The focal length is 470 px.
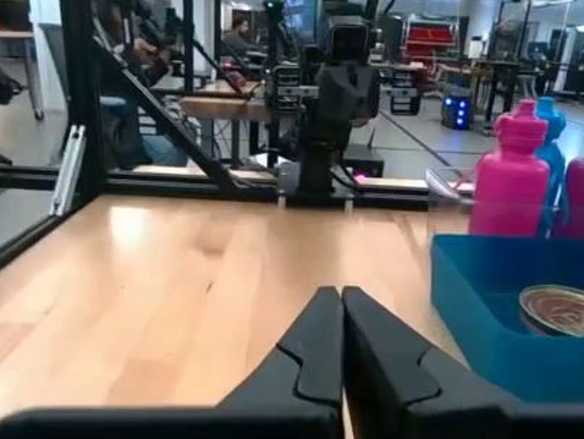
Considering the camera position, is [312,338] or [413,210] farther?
[413,210]

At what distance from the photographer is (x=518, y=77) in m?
5.383

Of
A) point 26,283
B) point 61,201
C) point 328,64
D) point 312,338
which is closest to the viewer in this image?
point 312,338

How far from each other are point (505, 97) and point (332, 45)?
565.4 centimetres

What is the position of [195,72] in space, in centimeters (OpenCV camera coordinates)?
(-43.8, -66.3, 214.1)

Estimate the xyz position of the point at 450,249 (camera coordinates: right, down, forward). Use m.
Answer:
(0.164, 0.031, 0.482)

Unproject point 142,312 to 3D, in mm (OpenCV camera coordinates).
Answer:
(-140, 87, 439)

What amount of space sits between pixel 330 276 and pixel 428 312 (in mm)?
117

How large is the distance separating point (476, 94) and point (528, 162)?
18.482ft

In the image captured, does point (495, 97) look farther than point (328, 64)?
Yes

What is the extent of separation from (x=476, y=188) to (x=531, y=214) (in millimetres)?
63

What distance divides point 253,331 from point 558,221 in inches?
13.60

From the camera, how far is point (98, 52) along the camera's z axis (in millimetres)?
688

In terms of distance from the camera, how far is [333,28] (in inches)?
23.66

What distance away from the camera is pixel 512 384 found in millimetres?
334

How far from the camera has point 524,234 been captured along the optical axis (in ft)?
1.623

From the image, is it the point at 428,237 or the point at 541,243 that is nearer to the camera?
the point at 541,243

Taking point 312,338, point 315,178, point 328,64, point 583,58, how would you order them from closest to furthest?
point 312,338 → point 328,64 → point 315,178 → point 583,58

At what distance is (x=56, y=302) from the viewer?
44.9 cm

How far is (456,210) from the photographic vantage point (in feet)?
1.734

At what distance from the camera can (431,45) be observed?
540.4cm

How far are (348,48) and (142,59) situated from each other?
1674 millimetres

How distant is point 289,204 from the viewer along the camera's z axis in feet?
2.442
